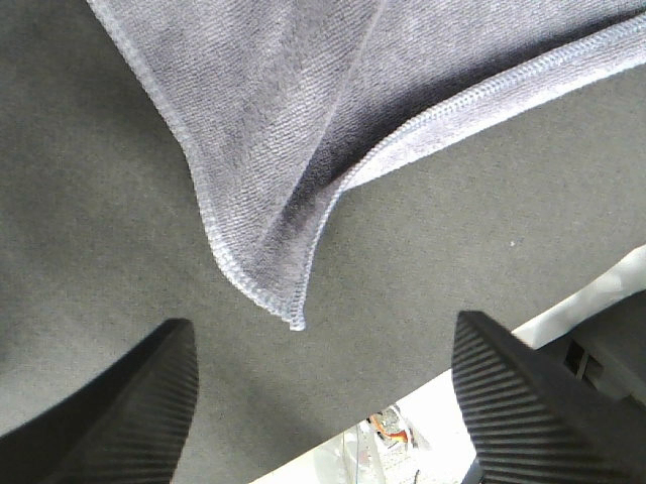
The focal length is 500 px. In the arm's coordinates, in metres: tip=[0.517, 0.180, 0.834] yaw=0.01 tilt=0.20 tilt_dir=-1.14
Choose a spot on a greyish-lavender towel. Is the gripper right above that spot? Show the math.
Greyish-lavender towel: at (290, 101)
Spot straight below the gripper: (300, 185)
Offset right in the picture ≈ -0.004 m
Offset up in the picture ≈ 0.032 m
Picture right, in the arm's axes = (cos(yaw), sin(yaw)) = (cos(0.01), sin(0.01)) = (1.000, 0.010)
Picture up, in the arm's axes = (-sin(yaw), cos(yaw)) = (-0.010, 1.000)
Move = offset right × picture right + offset up × picture up = -0.004 × (1.000, 0.010) + 0.032 × (-0.010, 1.000) = (-0.004, 0.032) m
Goal = tip + move = (0.517, 0.180) + (-0.004, 0.032) = (0.513, 0.212) m
Length of the move = √((-0.004)² + 0.032²) = 0.032 m
Lined up (within 0.02 m)? 0.032 ≥ 0.02, so no
